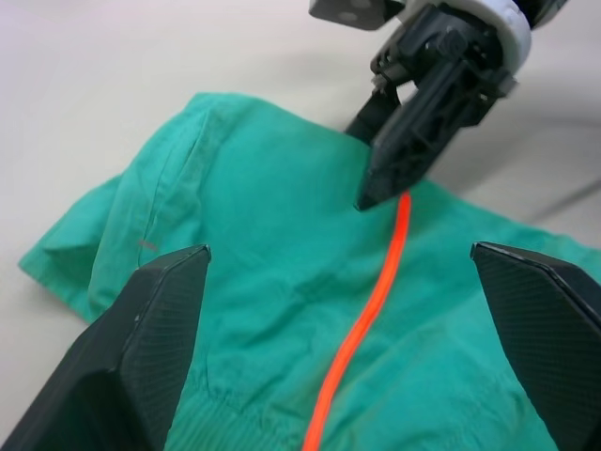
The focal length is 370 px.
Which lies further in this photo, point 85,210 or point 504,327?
point 85,210

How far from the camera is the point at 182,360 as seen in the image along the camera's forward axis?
7.9cm

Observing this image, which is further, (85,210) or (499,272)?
(85,210)

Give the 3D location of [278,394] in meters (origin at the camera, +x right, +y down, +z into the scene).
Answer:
(-0.010, 0.074, 0.160)

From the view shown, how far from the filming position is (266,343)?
17.2 cm

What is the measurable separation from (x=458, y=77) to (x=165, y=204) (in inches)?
5.79

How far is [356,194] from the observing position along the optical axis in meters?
0.193

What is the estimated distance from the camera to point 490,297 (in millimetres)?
93

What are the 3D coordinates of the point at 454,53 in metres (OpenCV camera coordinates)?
(0.067, -0.075, 0.161)

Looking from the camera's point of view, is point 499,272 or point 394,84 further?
point 394,84

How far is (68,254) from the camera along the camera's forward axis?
178mm

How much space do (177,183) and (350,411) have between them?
0.129 metres

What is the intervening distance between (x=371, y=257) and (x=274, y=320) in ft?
0.192

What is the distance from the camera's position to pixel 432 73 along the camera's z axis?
0.164 meters

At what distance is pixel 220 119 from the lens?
214mm

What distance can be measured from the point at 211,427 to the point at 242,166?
12.3cm

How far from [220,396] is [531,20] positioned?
22.7 centimetres

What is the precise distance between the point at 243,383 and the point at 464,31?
18.3 cm

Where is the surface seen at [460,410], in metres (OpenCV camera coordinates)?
(0.064, 0.074, 0.145)

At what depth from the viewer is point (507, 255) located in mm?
85

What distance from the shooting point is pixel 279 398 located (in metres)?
0.159
